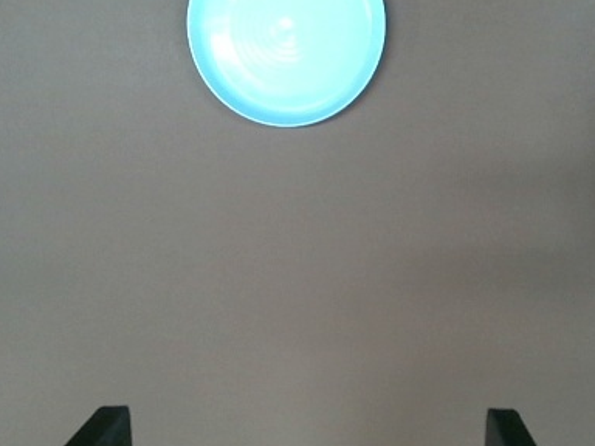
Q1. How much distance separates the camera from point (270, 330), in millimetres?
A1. 637 millimetres.

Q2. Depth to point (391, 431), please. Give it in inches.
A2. 25.4 inches.

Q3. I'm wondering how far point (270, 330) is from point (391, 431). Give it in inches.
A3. 6.7 inches.

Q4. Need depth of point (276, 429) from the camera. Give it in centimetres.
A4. 66.0 centimetres.

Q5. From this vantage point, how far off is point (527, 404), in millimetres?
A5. 621 millimetres.

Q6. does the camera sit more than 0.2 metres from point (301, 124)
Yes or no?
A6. Yes.

